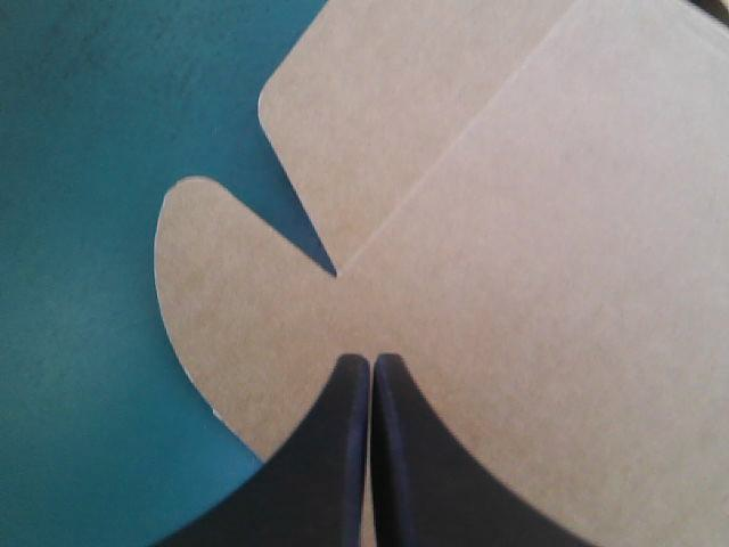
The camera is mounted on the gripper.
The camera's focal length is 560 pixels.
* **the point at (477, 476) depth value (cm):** 7.6
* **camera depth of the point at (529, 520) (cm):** 6.5
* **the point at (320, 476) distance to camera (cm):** 7.4
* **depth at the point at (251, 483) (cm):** 7.3
